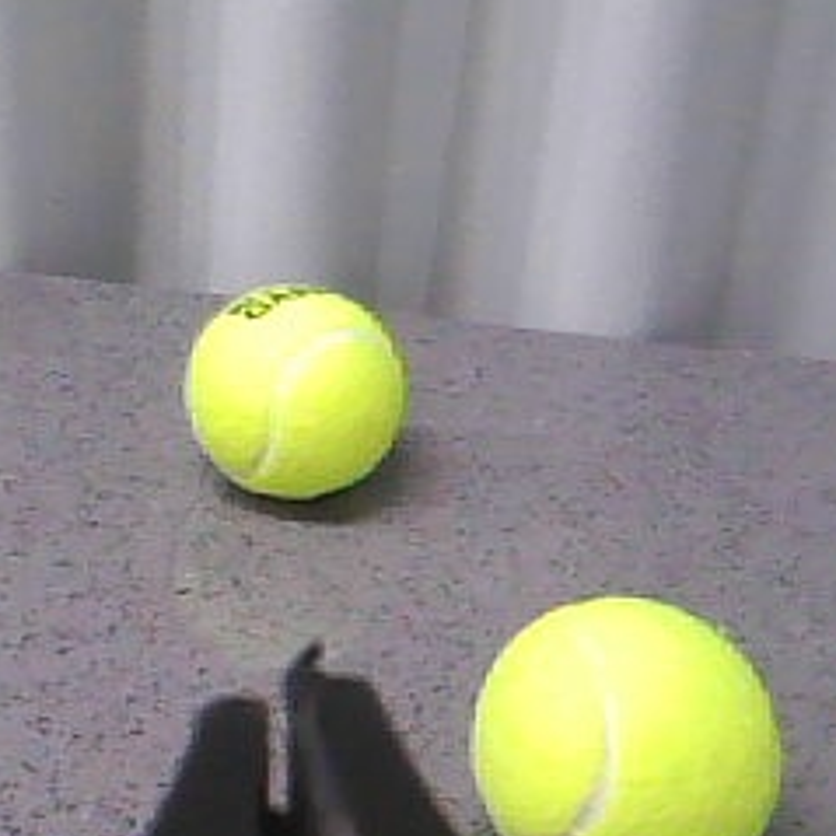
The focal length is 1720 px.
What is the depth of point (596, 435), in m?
0.589
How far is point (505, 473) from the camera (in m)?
0.559
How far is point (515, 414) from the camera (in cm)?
60.0
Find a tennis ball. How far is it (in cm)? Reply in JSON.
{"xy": [624, 718], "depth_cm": 35.6}
